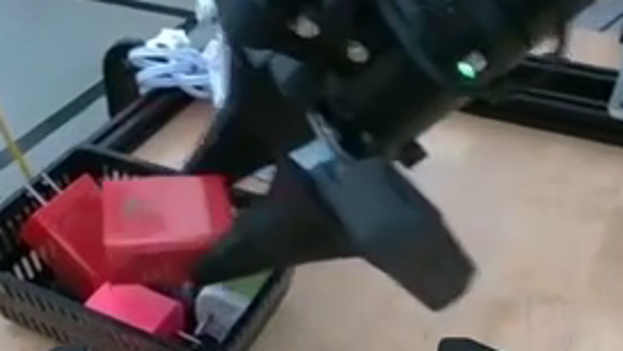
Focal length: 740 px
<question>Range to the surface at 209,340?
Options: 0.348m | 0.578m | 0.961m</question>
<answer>0.348m</answer>
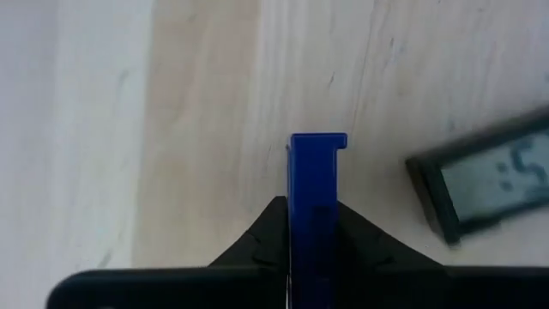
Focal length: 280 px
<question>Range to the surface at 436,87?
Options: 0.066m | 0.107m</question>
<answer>0.107m</answer>
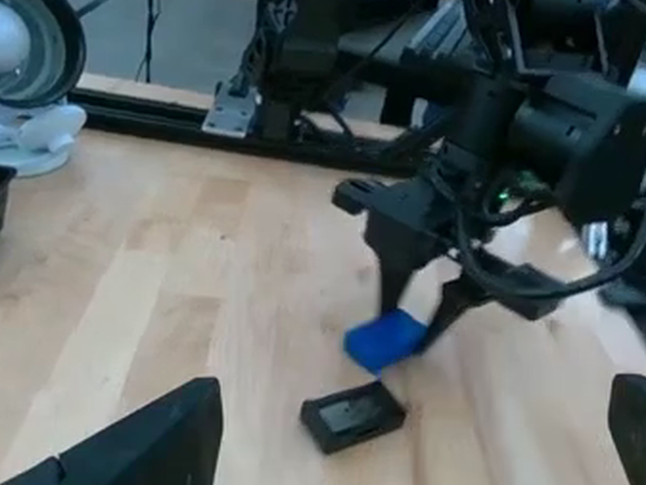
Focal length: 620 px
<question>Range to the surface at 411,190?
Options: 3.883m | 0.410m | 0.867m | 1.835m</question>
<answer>0.410m</answer>
